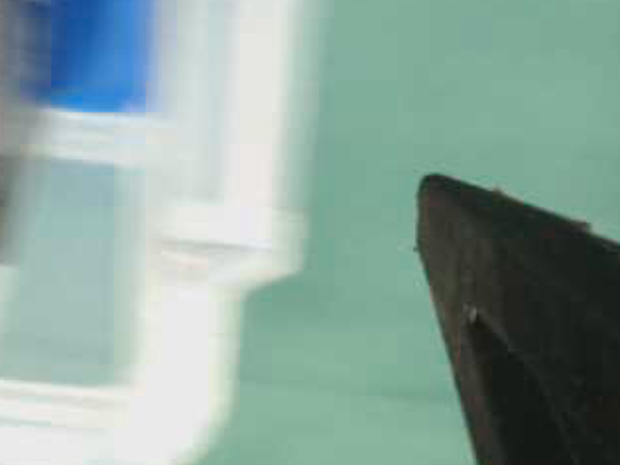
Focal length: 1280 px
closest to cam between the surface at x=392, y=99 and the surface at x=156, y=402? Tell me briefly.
The surface at x=156, y=402, I think.
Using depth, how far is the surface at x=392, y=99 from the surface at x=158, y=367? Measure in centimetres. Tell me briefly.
About 17.3 centimetres, straight-line.
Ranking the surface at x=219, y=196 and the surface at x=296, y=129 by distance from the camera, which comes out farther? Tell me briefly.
That would be the surface at x=296, y=129.
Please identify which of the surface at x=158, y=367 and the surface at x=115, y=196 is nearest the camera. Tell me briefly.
Pretty sure it's the surface at x=158, y=367.
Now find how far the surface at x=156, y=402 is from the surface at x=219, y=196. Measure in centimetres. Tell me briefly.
It comes to 5.0 centimetres.
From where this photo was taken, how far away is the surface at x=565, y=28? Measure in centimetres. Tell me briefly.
40.1 centimetres or so.
